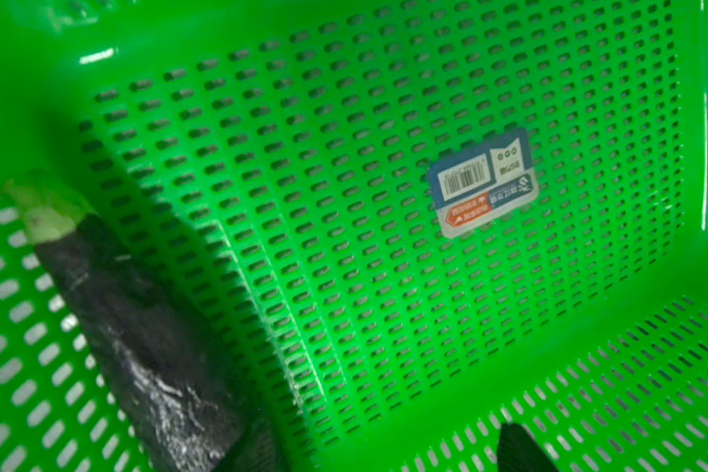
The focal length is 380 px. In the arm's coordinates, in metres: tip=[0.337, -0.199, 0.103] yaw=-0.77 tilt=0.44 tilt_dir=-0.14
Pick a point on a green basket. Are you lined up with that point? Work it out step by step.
Green basket: pixel (240, 52)
Where the gripper would land: (322, 302)
Error right in the image: about -0.027 m
Error up in the image: about 0.099 m
Image right, in the arm's axes = (cos(yaw), sin(yaw)) = (cos(-0.77), sin(-0.77)) = (0.718, -0.696)
Image up, in the arm's axes = (-sin(yaw), cos(yaw)) = (0.696, 0.718)
Move = error right * image right + error up * image up = -0.027 * (0.718, -0.696) + 0.099 * (0.696, 0.718) = (0.050, 0.090) m
Target = tip + move = (0.337, -0.199) + (0.050, 0.090) = (0.387, -0.109) m
Distance to move = sqrt(0.050^2 + 0.090^2) = 0.103 m
Lined up (within 0.02 m)? 0.103 >= 0.02, so no
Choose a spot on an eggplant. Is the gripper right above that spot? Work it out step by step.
Eggplant: pixel (187, 401)
Where the gripper would land: (322, 302)
Error right in the image: about -0.055 m
Error up in the image: about -0.018 m
Image right, in the arm's axes = (cos(yaw), sin(yaw)) = (cos(-0.77), sin(-0.77)) = (0.718, -0.696)
Image up, in the arm's axes = (-sin(yaw), cos(yaw)) = (0.696, 0.718)
Move = error right * image right + error up * image up = -0.055 * (0.718, -0.696) + (-0.018) * (0.696, 0.718) = (-0.052, 0.025) m
Target = tip + move = (0.337, -0.199) + (-0.052, 0.025) = (0.285, -0.174) m
Distance to move = sqrt((-0.052)^2 + 0.025^2) = 0.058 m
Lined up (within 0.02 m)? 0.058 >= 0.02, so no
